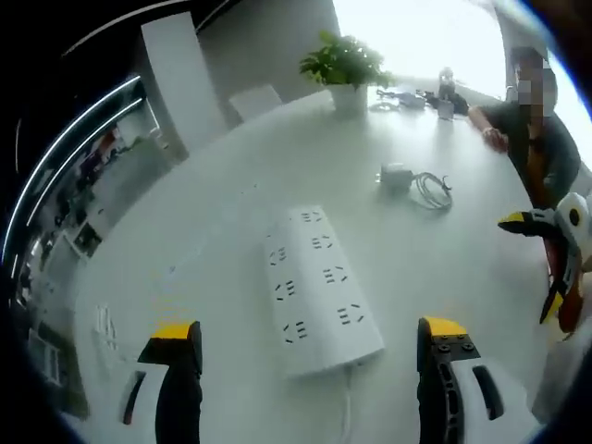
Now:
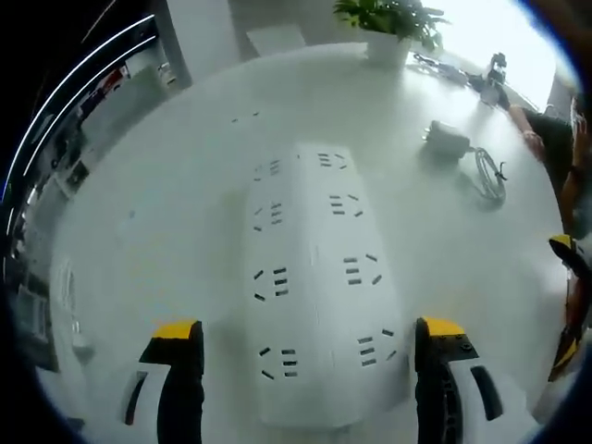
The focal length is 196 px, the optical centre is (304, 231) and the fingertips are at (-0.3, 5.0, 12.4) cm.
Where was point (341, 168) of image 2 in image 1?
[317, 221]
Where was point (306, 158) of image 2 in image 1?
[294, 219]
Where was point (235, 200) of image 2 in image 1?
[253, 257]
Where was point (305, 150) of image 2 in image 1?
[294, 213]
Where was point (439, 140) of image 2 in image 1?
[388, 179]
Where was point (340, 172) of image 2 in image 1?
[317, 224]
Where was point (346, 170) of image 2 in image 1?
[321, 222]
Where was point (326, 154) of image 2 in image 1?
[306, 213]
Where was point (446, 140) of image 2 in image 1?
[393, 178]
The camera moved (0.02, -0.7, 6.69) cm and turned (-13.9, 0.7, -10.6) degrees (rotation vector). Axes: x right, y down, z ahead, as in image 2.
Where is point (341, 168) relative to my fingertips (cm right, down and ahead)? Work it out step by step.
In image 1: (317, 221)
Lens distortion: too large to triangulate
Depth by eye ~ 13.8 cm
Right of the camera ~ 2.8 cm
Down from the camera ~ -4.7 cm
From the fingertips = (right, down, depth) - fingertips = (2.8, -4.7, 13.8) - (-0.3, 5.0, 12.4) = (3.1, -9.7, 1.4) cm
Between the fingers? no
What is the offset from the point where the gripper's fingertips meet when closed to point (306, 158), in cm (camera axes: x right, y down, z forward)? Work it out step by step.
In image 1: (294, 219)
Lens distortion: too large to triangulate
Depth by eye ~ 13.3 cm
Right of the camera ~ 0.2 cm
Down from the camera ~ -5.2 cm
From the fingertips = (right, down, depth) - fingertips = (0.2, -5.2, 13.3) - (-0.3, 5.0, 12.4) = (0.5, -10.2, 0.9) cm
Between the fingers? no
